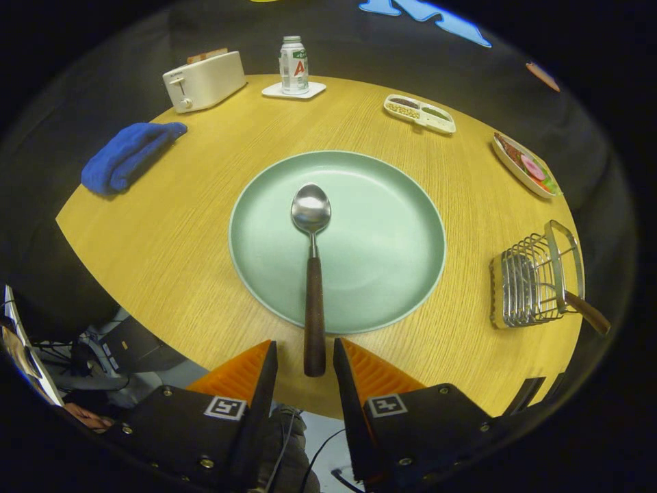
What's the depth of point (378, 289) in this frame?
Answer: Looks like 184 mm.
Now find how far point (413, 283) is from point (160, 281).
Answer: Around 241 mm, point to point.
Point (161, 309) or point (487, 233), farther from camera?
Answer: It would be point (487, 233).
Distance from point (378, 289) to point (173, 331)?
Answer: The distance is about 189 mm.
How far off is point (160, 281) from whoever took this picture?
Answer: 176 mm.
